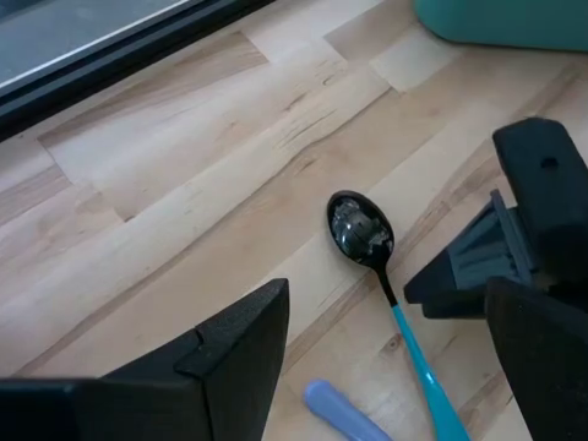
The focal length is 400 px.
Before grasping, in my camera's picture, do I need to go up or down to point straight at the teal handle?
down
How far from the tips of my gripper is the black-bowled teal spoon (centimeters)?
roughly 16.8 centimeters
How far do I shift left or right to line up with the teal handle (centimeters)?
right 4.5 centimeters
Along the gripper's forward direction, how far do the fingertips have left to the teal handle (centimeters)?
roughly 10.7 centimeters
